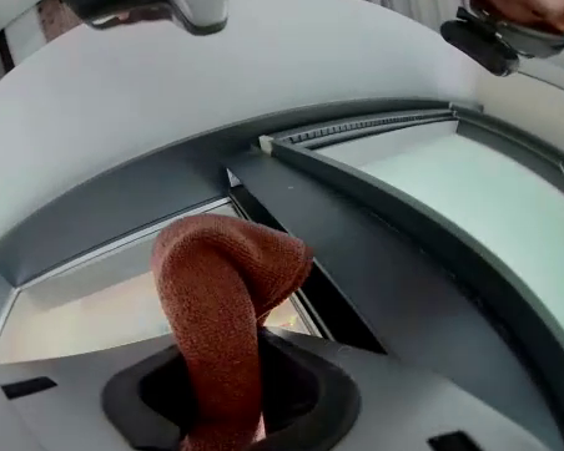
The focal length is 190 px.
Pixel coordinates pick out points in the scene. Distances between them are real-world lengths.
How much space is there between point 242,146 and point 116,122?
22.0 cm

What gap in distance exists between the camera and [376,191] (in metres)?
0.151

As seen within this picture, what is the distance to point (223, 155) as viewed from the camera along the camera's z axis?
30.1 centimetres

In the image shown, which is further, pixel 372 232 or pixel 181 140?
pixel 181 140

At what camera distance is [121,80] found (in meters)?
0.186

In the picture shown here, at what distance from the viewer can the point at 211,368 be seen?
0.206ft

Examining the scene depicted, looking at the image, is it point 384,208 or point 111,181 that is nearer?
point 384,208

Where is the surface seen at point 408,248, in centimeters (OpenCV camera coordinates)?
(9.0, 1.5, 12.6)

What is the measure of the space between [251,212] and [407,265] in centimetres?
20.1

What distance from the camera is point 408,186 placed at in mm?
316

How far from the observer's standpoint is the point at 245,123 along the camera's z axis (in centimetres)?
29.4

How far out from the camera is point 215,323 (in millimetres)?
68

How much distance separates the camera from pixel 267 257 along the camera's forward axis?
0.092 meters

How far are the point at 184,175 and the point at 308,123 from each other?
25.0 cm

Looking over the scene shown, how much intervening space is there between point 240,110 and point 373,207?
0.946 feet

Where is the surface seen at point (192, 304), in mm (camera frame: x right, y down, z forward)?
(-36, 33, 68)

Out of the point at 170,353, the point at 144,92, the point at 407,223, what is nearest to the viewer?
the point at 170,353

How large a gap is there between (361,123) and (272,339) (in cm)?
41.3

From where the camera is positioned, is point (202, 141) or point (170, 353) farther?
point (202, 141)

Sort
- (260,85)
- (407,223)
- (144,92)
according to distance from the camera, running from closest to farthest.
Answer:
1. (407,223)
2. (144,92)
3. (260,85)

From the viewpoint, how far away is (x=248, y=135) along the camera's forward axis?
0.304m

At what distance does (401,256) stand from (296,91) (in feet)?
1.201

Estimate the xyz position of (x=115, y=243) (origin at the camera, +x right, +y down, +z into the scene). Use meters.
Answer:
(-0.306, 0.032, 0.263)
